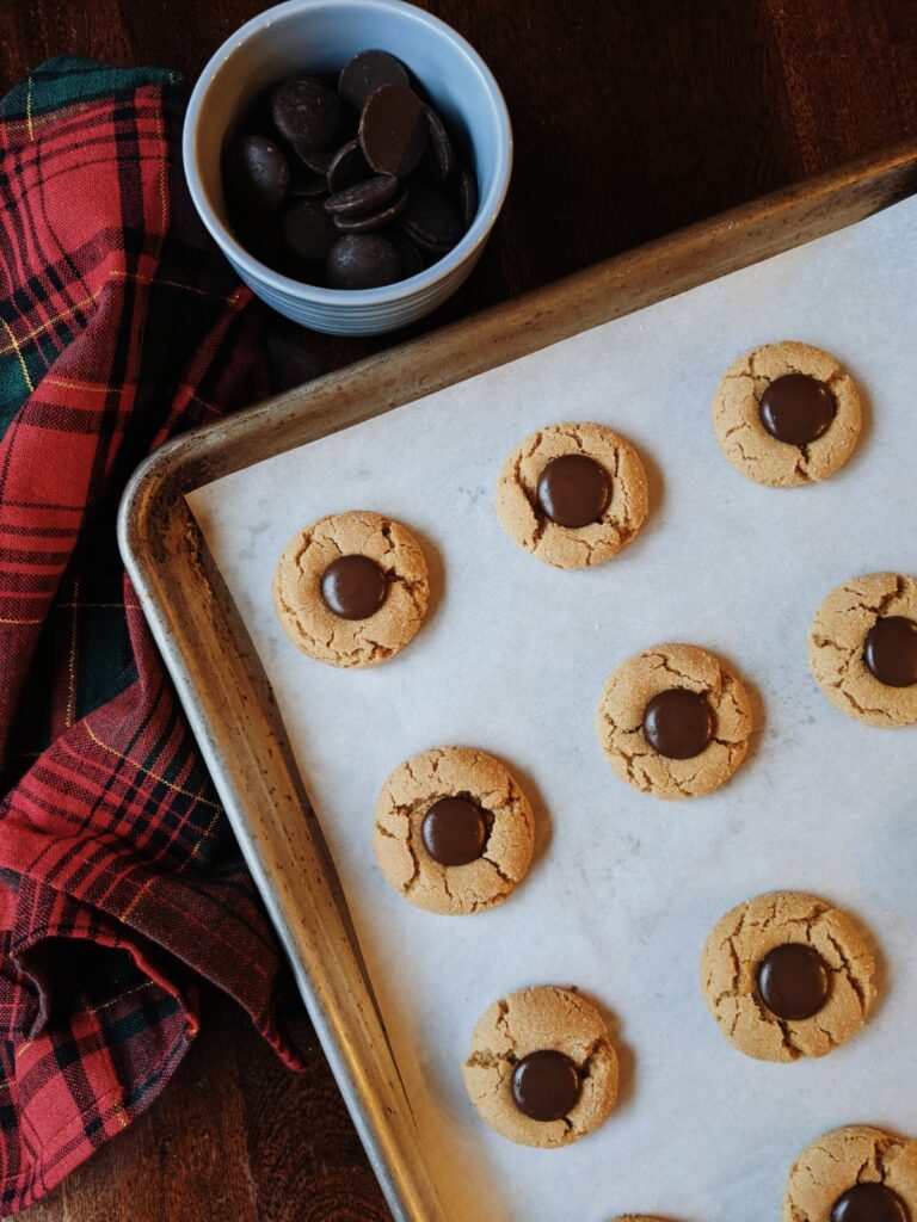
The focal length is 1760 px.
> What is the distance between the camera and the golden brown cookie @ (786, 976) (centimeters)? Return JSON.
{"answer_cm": 48.6}
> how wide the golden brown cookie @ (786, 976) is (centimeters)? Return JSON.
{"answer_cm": 4.9}
